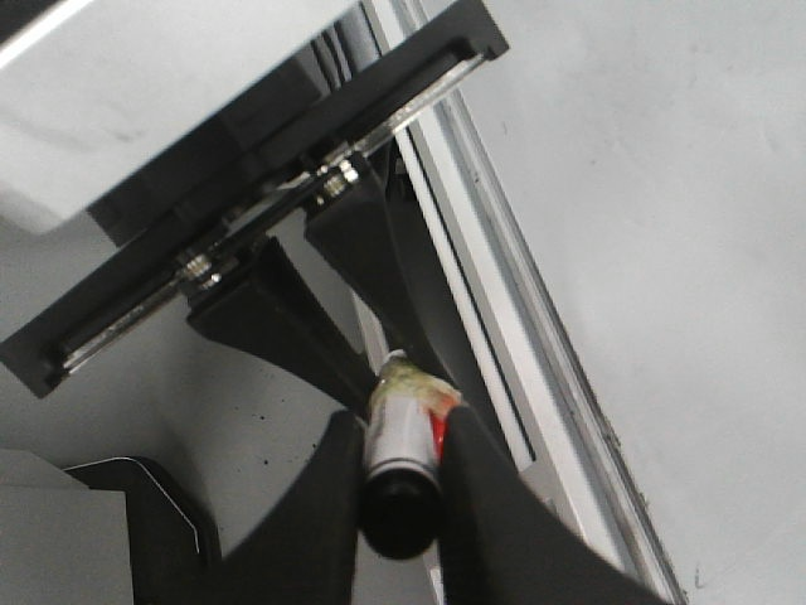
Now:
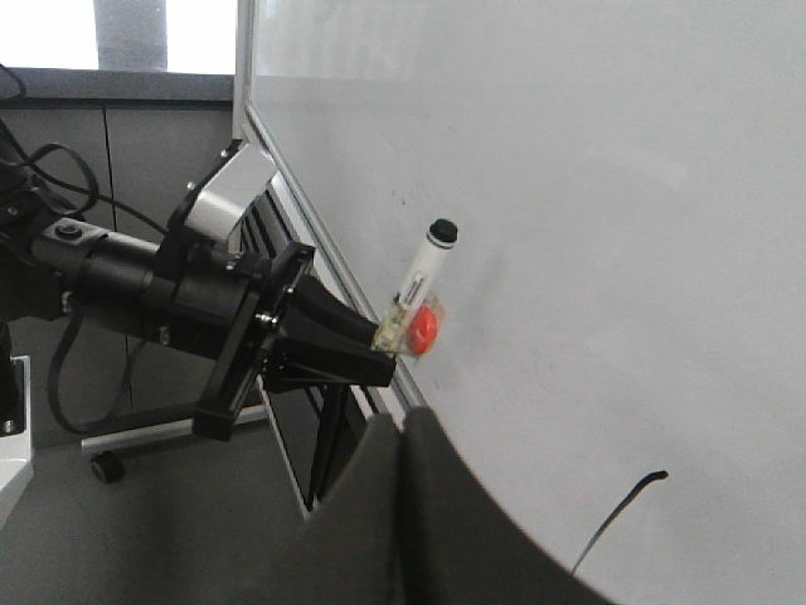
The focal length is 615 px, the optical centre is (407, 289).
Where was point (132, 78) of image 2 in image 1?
out of view
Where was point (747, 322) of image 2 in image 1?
out of view
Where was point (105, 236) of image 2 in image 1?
moved
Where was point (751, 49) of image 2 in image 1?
out of view
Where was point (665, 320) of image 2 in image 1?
out of view
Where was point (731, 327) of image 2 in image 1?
out of view
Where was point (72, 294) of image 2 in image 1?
moved
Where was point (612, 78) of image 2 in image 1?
out of view
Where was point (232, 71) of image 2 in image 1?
out of view
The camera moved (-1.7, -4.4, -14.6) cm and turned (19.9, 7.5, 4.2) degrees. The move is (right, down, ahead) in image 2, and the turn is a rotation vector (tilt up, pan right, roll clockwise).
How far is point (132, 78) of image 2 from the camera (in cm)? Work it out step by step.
In image 1: out of view, so can't triangulate
Depth by eye ≈ 83.2 cm
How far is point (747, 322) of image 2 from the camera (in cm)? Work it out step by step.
In image 1: out of view, so can't triangulate
Depth by eye ≈ 22.7 cm
